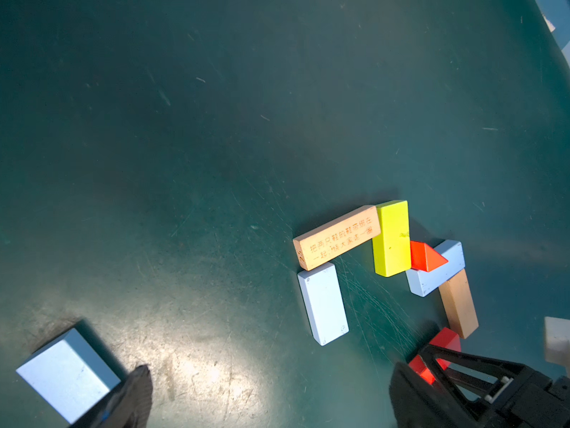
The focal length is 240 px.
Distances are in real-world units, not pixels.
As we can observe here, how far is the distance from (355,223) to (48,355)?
0.220 metres

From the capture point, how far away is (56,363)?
0.134 meters

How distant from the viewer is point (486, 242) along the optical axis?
283 millimetres

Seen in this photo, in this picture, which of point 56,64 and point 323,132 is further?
point 323,132

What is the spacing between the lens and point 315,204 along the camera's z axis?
0.655ft

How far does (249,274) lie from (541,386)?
22.5 centimetres

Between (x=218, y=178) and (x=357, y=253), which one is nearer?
(x=218, y=178)

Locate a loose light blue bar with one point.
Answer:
(66, 373)

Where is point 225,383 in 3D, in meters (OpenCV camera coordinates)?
(-0.048, 0.128, 0.187)

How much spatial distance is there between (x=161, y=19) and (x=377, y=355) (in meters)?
0.314

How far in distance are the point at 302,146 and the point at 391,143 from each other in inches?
3.45

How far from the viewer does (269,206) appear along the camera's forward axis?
186mm

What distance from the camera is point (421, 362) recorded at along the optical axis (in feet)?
0.796

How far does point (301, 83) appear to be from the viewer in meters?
0.185

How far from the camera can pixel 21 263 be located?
0.134 m

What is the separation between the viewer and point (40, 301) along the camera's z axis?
0.139 meters

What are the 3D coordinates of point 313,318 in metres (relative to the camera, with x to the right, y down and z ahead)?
(0.023, 0.081, 0.197)

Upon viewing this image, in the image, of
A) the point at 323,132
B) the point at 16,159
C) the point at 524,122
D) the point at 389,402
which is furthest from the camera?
the point at 524,122
